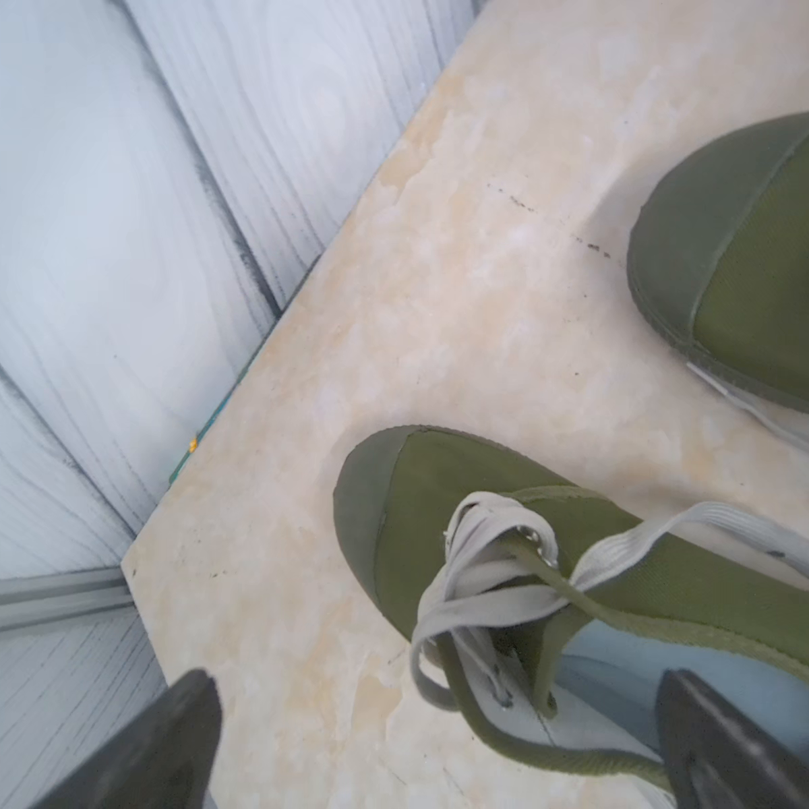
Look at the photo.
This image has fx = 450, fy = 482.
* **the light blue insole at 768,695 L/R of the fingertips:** Right
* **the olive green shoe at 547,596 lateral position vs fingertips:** 3.6 centimetres right
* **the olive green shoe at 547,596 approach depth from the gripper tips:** 3.2 centimetres
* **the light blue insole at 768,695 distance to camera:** 14.2 centimetres
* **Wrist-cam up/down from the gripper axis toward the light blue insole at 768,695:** Down
